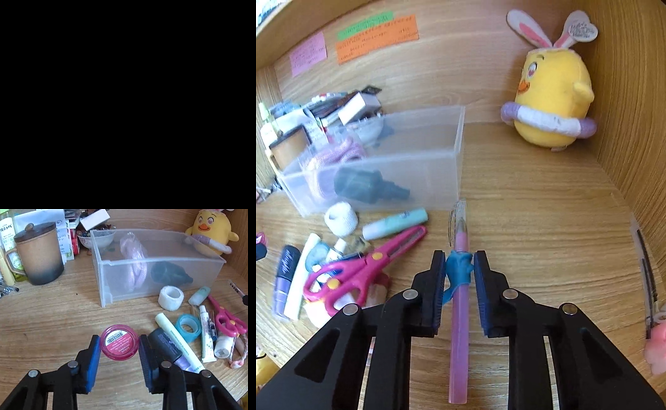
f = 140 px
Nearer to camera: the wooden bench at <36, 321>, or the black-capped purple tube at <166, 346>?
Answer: The black-capped purple tube is nearer the lens.
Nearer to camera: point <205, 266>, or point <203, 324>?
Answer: Point <203, 324> is nearer the lens.
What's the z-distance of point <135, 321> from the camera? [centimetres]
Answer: That's 19.5 cm.
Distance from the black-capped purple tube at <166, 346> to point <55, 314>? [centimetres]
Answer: My estimate is 16.7 cm.
